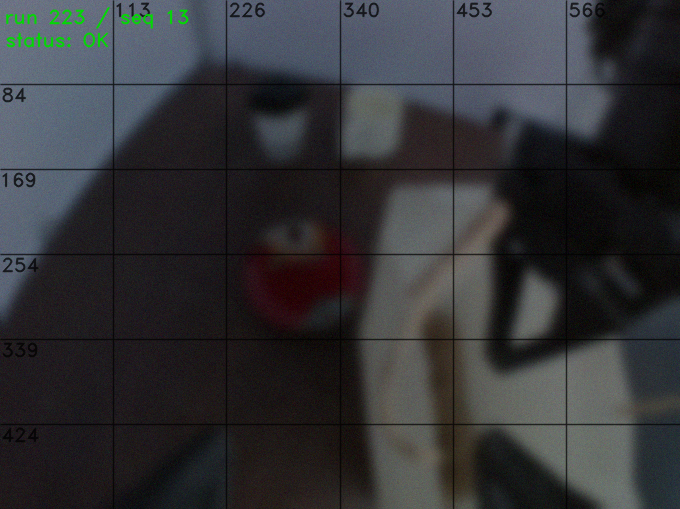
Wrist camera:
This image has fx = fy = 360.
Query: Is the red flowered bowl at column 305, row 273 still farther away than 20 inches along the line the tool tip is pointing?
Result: No.
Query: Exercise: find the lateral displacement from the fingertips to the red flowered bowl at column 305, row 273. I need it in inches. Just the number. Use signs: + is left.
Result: 2.4
